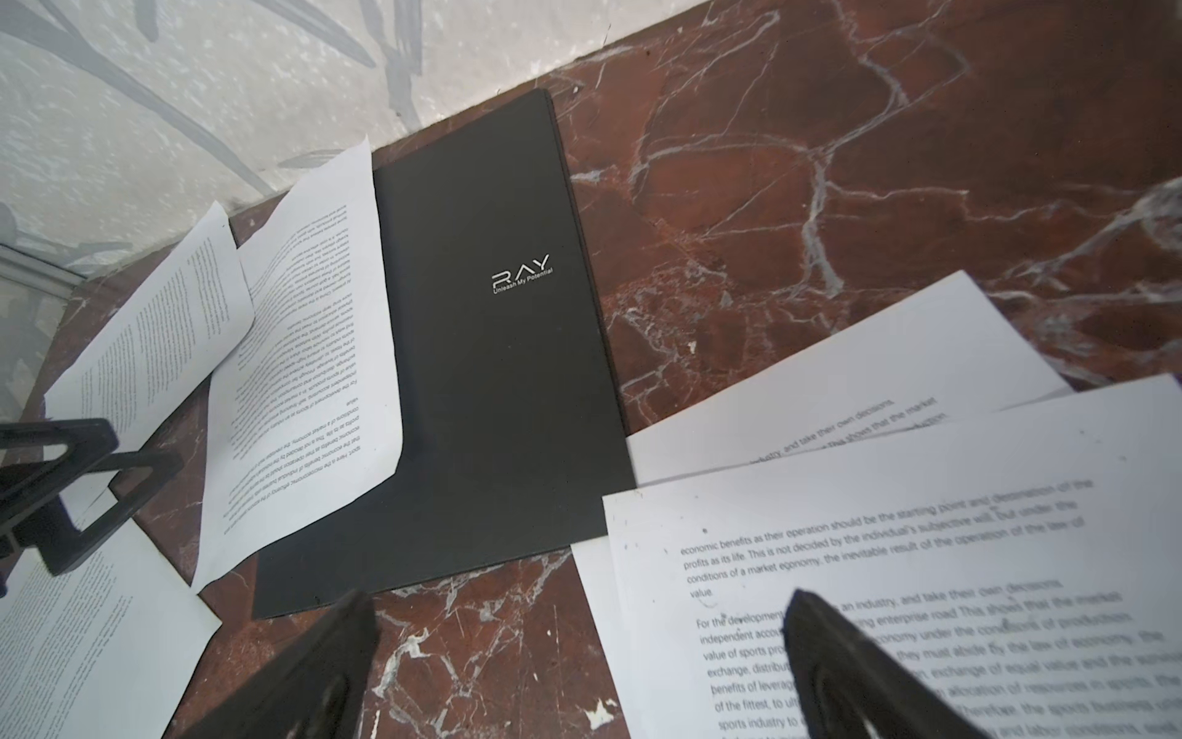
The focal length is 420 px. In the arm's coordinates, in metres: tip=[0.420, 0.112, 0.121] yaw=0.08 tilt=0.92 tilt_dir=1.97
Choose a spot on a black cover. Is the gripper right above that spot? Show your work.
Black cover: pixel (514, 452)
Going straight down, the gripper lands at: (663, 580)
Error right in the picture ≈ -0.076 m
Error up in the picture ≈ 0.060 m
Picture right, in the arm's axes = (cos(yaw), sin(yaw)) = (cos(0.08), sin(0.08)) = (0.997, 0.080)
Picture up, in the arm's axes = (-sin(yaw), cos(yaw)) = (-0.080, 0.997)
Move = error right × picture right + error up × picture up = -0.076 × (0.997, 0.080) + 0.060 × (-0.080, 0.997) = (-0.081, 0.054) m
Goal = tip + move = (0.420, 0.112) + (-0.081, 0.054) = (0.339, 0.166) m
Length of the move = √((-0.081)² + 0.054²) = 0.097 m
Lined up (within 0.02 m)? 0.097 ≥ 0.02, so no
